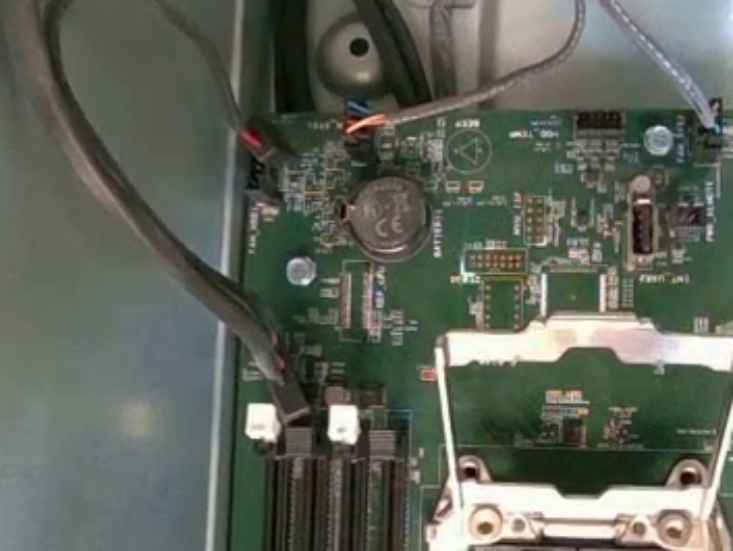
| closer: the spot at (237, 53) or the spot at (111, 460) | spot at (111, 460) |
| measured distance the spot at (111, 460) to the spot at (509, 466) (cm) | 9.5 |
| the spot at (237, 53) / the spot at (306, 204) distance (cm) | 4.5 |
